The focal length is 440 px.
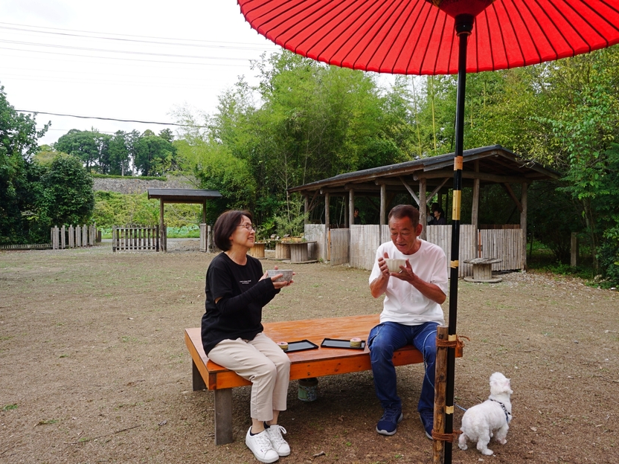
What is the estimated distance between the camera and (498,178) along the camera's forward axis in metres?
11.0

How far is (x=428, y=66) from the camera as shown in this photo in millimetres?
2190

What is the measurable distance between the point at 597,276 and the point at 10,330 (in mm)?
10836

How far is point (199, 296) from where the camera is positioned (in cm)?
781

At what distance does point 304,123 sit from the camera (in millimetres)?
16438

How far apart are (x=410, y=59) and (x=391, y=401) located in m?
2.02

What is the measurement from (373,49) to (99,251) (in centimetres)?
1860

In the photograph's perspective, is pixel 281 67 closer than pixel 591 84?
No

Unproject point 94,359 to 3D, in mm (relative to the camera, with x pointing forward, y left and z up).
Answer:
(4220, 2092, -1243)

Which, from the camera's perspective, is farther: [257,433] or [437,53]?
[257,433]

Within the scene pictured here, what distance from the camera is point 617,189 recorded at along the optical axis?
877 centimetres

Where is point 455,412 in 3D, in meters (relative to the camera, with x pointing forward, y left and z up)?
(3.07, -1.01, -1.25)

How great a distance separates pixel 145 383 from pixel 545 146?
33.4 feet

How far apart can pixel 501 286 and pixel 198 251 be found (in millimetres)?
12884

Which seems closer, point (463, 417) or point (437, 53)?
point (437, 53)

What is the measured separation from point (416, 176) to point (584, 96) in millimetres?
3650

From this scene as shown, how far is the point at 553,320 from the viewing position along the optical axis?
618 cm

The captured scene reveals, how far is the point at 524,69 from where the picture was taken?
11595 millimetres

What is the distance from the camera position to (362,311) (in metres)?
6.58

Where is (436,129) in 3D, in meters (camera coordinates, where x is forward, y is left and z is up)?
(17.54, -5.02, 4.09)

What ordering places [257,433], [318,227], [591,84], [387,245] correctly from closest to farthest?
[257,433]
[387,245]
[591,84]
[318,227]

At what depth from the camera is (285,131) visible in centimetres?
1662

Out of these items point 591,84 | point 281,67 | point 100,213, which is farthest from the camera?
point 100,213
